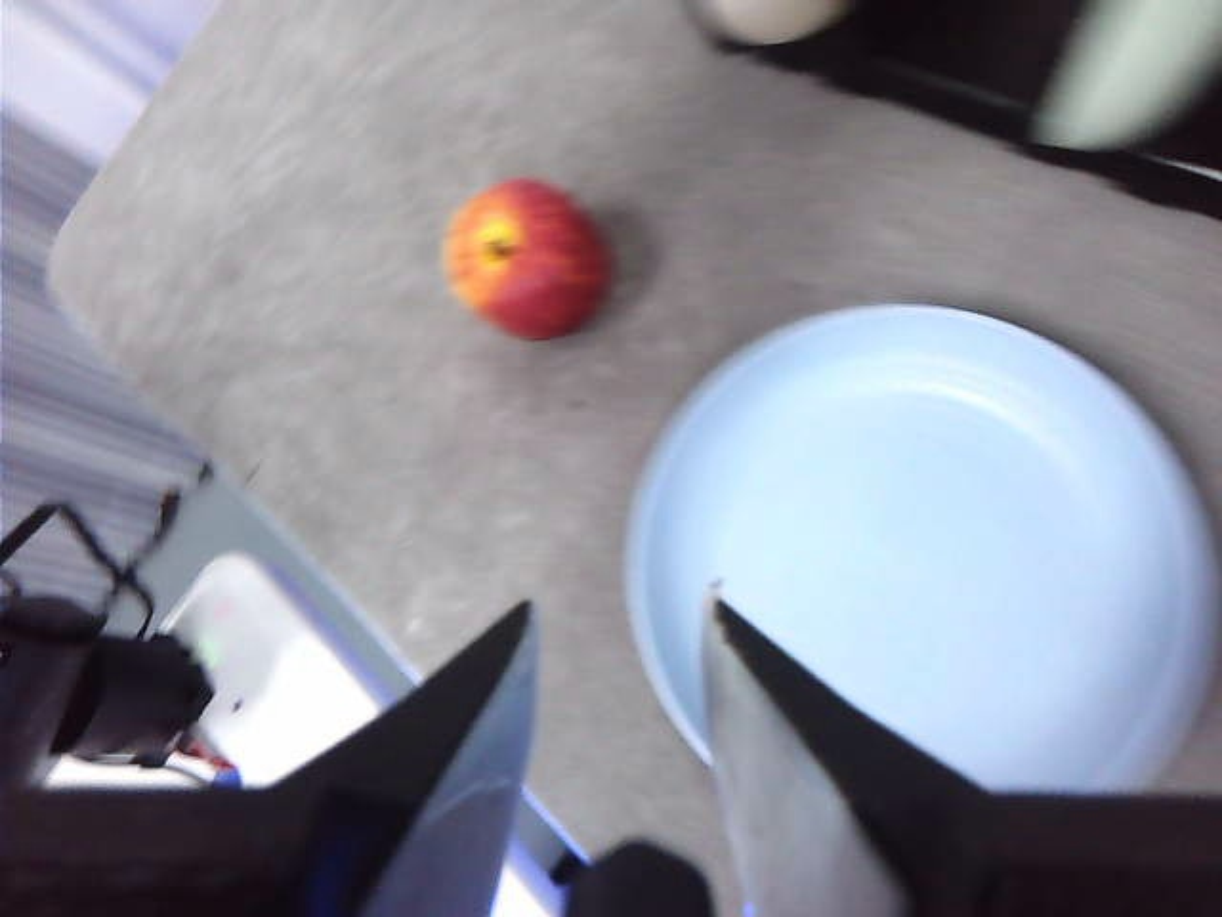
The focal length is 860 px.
(1) Edge to edge, how wide is the apple located at (x=524, y=256)?
Options: 7.5 cm | 1.7 cm | 3.6 cm
Solution: 7.5 cm
(2) Camera distance of the plate located at (x=927, y=497)?
Options: 135.0 cm | 33.5 cm | 271.0 cm | 67.2 cm
Solution: 33.5 cm
(3) Using depth, how far is the plate located at (x=927, y=497) from the apple located at (x=524, y=256)?
Options: 19.8 cm | 40.1 cm | 9.7 cm
Solution: 19.8 cm
